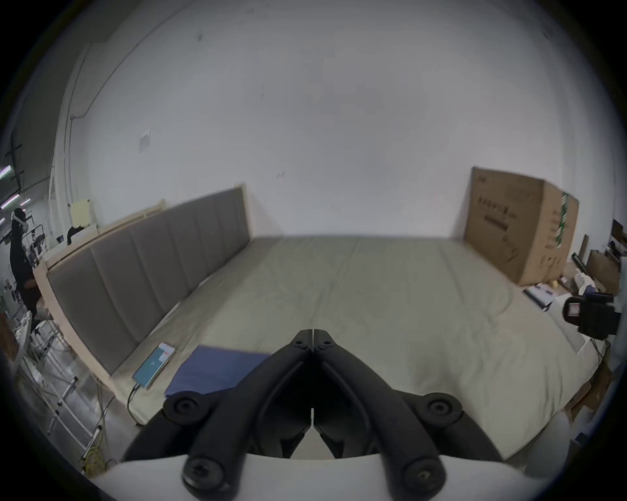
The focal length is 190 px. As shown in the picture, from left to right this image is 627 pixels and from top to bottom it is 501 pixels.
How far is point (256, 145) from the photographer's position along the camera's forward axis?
100.8cm

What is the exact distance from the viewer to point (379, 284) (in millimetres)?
655

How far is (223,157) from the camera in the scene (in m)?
1.061

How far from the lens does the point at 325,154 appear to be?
0.985 metres

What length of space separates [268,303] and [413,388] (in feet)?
1.636

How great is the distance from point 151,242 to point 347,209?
3.312ft

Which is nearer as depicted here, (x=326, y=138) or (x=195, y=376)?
(x=195, y=376)

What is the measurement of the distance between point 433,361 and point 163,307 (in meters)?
0.860

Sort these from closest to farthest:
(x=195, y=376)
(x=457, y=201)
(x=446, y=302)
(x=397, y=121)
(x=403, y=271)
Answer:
(x=195, y=376), (x=446, y=302), (x=403, y=271), (x=397, y=121), (x=457, y=201)

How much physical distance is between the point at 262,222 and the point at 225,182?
0.398 metres

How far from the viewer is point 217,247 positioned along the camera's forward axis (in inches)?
33.68

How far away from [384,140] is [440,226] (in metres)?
0.648

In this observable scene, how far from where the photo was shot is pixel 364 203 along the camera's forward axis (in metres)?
1.066

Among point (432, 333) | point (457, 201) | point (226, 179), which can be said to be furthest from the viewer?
point (226, 179)

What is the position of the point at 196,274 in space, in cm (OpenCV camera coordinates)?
(-51.1, 10.1, 70.2)

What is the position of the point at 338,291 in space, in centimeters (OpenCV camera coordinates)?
(8.6, 14.1, 64.2)

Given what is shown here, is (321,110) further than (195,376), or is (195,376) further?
(321,110)

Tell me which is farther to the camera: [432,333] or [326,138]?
[326,138]

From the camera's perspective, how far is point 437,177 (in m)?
0.914

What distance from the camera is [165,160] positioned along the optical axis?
111.0 centimetres

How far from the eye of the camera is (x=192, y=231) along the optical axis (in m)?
0.678

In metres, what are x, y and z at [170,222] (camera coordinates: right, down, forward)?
(-0.539, -0.110, 0.559)

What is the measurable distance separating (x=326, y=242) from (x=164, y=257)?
0.820 m
